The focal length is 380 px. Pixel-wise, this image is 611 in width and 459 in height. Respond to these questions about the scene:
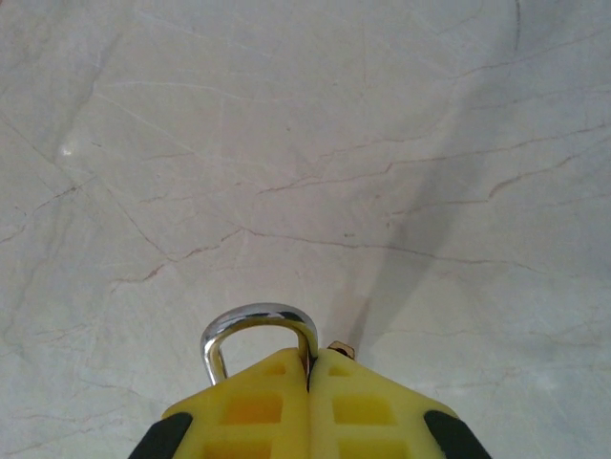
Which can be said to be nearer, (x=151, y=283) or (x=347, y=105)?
(x=347, y=105)

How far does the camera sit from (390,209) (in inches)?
5.25

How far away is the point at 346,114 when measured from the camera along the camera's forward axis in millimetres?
134

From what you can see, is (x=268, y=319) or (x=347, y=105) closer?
(x=268, y=319)

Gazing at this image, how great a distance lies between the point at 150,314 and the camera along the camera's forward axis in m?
0.163

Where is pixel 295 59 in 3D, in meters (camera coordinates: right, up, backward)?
(-0.002, 0.063, -0.137)

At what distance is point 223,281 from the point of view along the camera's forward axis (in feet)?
0.501

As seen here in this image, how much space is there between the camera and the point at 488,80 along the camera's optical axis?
0.122m

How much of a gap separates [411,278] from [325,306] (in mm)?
34

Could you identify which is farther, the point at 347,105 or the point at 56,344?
the point at 56,344

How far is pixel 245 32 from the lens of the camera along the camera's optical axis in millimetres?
141

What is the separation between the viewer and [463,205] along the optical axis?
127 millimetres

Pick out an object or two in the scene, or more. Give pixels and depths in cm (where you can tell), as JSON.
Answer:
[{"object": "bare counter", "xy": [286, 144], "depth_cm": 14.1}, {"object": "padlock", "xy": [253, 313]}]

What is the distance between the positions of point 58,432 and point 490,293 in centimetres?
20.8

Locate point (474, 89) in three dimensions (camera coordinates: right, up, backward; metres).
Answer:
(0.057, 0.047, -0.123)

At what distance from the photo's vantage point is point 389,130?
13.1 cm

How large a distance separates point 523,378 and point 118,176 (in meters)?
0.175

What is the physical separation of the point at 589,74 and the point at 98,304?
206mm
